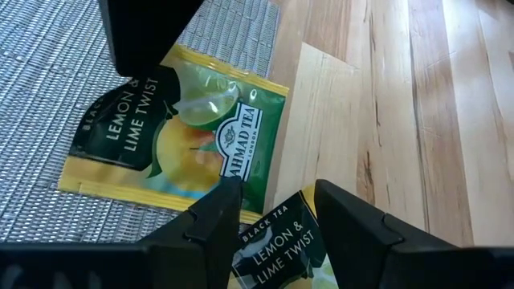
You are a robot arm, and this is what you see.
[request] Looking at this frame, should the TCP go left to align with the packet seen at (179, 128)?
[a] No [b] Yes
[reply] b
